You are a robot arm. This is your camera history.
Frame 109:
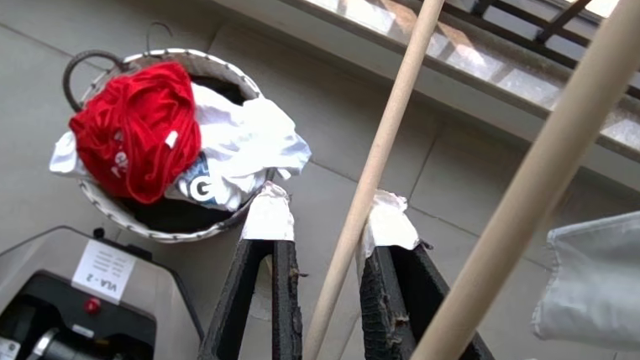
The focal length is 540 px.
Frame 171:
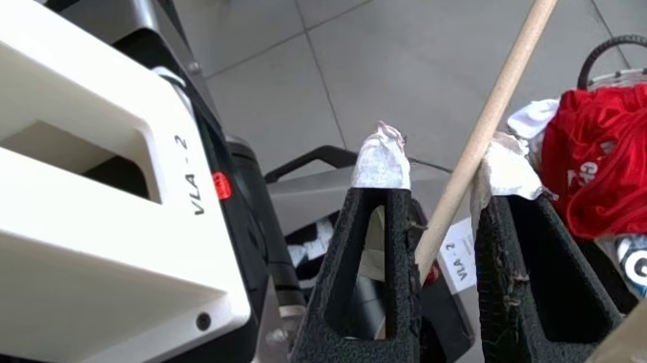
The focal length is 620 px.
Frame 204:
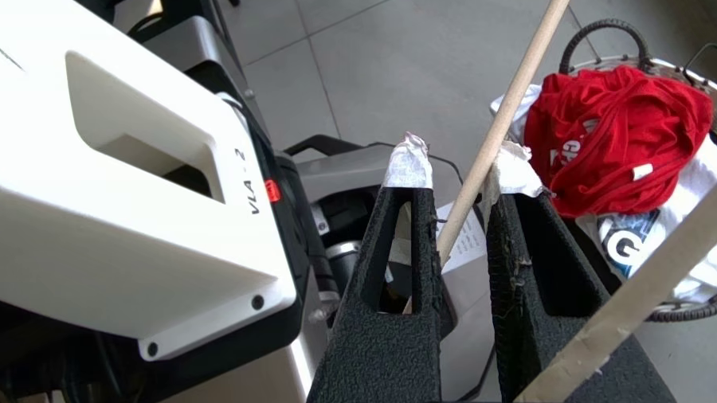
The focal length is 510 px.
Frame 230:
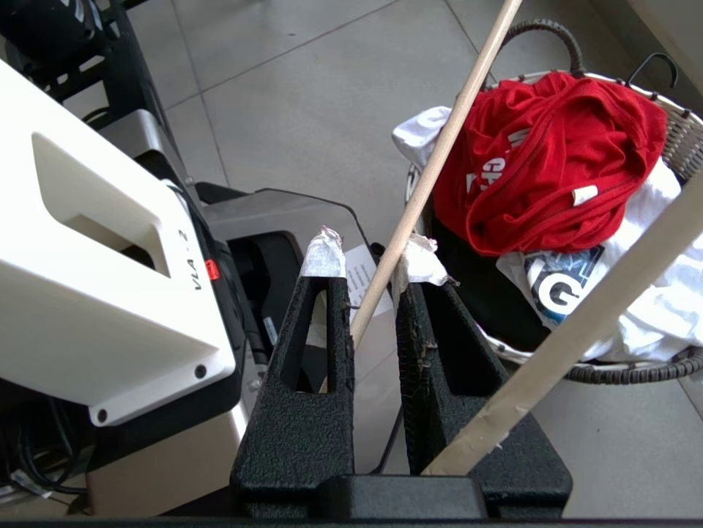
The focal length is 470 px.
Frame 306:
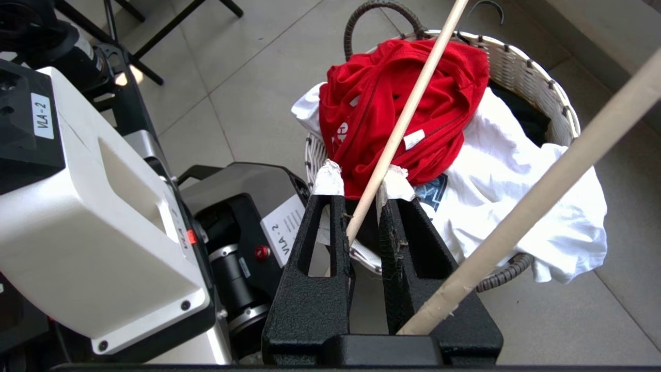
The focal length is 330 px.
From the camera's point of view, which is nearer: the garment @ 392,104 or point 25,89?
For the garment @ 392,104 versus point 25,89, closer to the camera is point 25,89.

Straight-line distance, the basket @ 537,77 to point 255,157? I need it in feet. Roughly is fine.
The Euclidean distance from the basket @ 537,77 to point 255,157 measures 3 ft.

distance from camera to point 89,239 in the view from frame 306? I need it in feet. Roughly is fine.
The distance from the camera to point 89,239 in the view from frame 306 comes out to 1 ft.

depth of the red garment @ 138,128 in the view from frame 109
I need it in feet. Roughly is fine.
The estimated depth of the red garment @ 138,128 in the view from frame 109 from the camera is 3 ft.

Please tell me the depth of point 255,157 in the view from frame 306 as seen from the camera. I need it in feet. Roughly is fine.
The z-distance from the camera to point 255,157 in the view from frame 306 is 4 ft.

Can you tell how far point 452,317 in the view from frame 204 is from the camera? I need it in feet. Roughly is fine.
Along the camera's viewing axis, point 452,317 in the view from frame 204 is 3 ft out.

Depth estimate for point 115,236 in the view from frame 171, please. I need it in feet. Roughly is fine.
The distance from the camera to point 115,236 in the view from frame 171 comes out to 1 ft.

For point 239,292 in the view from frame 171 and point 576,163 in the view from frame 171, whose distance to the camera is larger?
As for point 239,292 in the view from frame 171 and point 576,163 in the view from frame 171, the farther away is point 576,163 in the view from frame 171.

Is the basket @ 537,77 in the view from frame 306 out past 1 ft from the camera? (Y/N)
Y

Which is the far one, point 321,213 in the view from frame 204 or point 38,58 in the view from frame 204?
Of point 321,213 in the view from frame 204 and point 38,58 in the view from frame 204, the camera is farther from point 321,213 in the view from frame 204.

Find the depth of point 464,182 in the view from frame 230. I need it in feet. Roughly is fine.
The distance between the lens and point 464,182 in the view from frame 230 is 2 ft.

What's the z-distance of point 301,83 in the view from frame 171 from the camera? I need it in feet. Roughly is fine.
Looking through the camera, point 301,83 in the view from frame 171 is about 5 ft away.

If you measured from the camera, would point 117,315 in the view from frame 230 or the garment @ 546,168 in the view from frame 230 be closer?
In the comparison between point 117,315 in the view from frame 230 and the garment @ 546,168 in the view from frame 230, the closer to the camera is point 117,315 in the view from frame 230.

